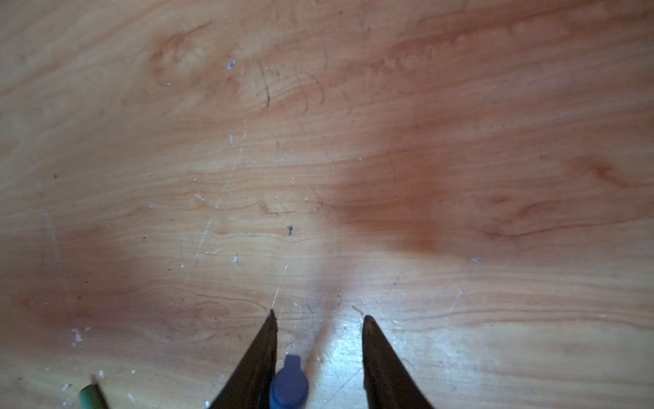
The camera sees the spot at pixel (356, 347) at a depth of 13.5 centimetres.
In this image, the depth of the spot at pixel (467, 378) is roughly 11.6 centimetres.
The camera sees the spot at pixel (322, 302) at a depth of 13.9 centimetres.
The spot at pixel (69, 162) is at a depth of 21.3 centimetres.
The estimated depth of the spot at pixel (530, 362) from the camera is 10.7 centimetres.
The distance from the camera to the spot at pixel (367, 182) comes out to 12.5 centimetres.
